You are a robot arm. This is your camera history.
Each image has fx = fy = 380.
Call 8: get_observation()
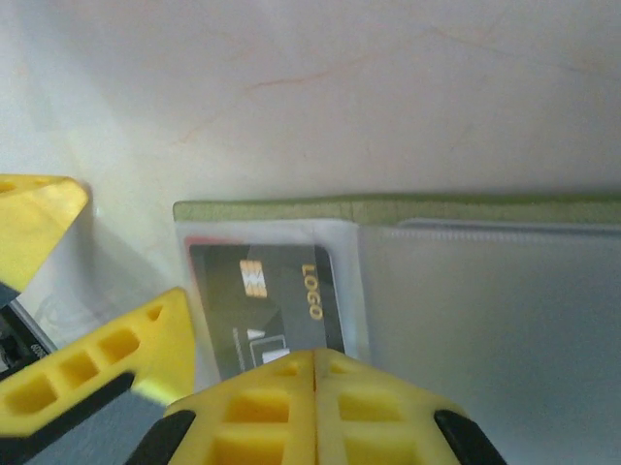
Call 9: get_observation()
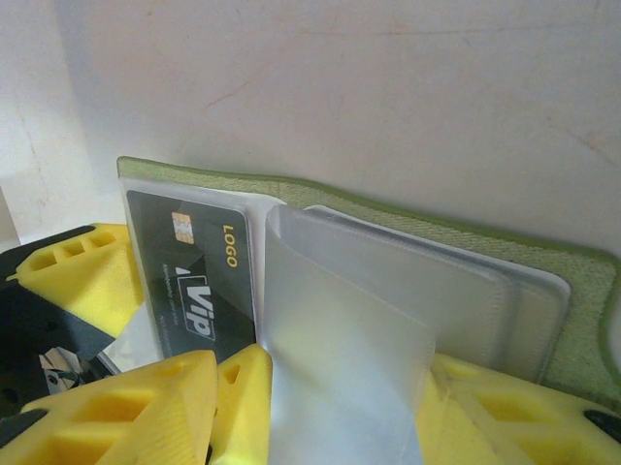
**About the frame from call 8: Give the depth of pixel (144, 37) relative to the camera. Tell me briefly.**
Roughly 13.1 cm.

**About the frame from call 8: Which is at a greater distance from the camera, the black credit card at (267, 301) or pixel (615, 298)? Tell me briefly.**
The black credit card at (267, 301).

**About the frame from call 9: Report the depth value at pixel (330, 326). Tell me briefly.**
Its depth is about 11.6 cm.

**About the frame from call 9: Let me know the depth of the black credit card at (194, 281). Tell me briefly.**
Around 14.0 cm.

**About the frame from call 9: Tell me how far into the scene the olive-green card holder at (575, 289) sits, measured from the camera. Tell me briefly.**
7.5 cm from the camera.

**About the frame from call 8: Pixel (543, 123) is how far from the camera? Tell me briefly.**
Depth: 7.0 cm.

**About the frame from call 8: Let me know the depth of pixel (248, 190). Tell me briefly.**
Estimated at 12.1 cm.

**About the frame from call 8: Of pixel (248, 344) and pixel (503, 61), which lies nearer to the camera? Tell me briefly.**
The closer one is pixel (503, 61).

